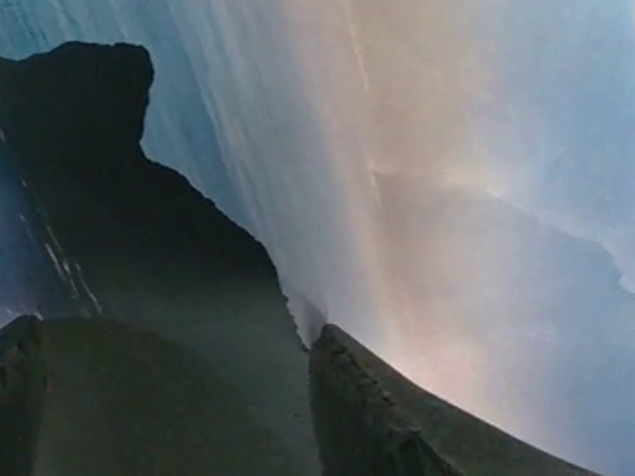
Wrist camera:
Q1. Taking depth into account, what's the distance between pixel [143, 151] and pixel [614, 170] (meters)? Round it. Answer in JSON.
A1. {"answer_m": 0.08}

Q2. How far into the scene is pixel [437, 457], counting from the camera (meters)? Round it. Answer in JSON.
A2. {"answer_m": 0.09}

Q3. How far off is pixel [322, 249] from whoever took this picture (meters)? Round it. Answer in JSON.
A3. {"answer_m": 0.14}

